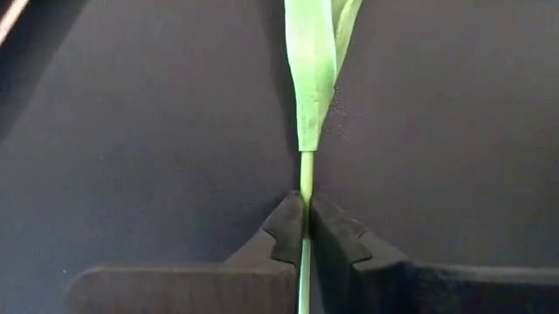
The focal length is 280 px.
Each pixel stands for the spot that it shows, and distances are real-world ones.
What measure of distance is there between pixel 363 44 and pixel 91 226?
0.349 feet

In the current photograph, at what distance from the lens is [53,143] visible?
0.084m

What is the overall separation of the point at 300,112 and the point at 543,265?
0.115m

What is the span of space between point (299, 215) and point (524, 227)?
95mm

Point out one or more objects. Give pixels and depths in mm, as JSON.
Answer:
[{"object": "tulip", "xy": [312, 70], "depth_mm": 90}]

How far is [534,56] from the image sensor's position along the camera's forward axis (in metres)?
0.107

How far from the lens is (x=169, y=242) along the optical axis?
0.296ft

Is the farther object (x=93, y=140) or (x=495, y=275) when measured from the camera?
(x=93, y=140)

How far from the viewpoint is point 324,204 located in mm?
93

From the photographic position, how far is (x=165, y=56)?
87mm

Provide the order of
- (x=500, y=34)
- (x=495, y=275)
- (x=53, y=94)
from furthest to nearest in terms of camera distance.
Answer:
(x=500, y=34), (x=53, y=94), (x=495, y=275)

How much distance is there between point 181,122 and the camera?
0.292 ft

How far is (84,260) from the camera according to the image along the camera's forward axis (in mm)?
87

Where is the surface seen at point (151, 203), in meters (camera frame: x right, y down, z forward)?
(-0.041, 0.014, 0.089)

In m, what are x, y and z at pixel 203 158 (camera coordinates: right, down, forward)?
(-0.025, 0.000, 0.091)

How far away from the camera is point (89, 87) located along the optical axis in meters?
0.085

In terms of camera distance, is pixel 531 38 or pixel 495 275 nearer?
pixel 495 275

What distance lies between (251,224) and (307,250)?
2.1 cm
